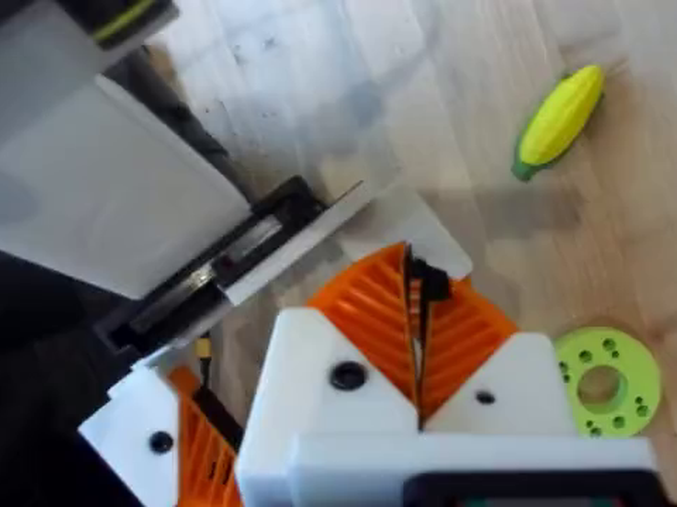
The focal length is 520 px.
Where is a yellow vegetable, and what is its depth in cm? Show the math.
Pixel: (560, 119)
Edge pixels: (516, 176), (599, 66)
Size in the image = √((599 - 516)² + (176 - 66)²) = 138 px
Actual size ≈ 9.4 cm
Depth = focal length × actual size / size in the image = 520 × 9.4 / 138 = 35.4 cm
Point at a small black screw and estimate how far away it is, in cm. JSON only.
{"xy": [426, 286], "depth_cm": 18.1}
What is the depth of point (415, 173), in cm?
38.8
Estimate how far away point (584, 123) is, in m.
0.357
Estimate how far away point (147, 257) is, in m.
0.184
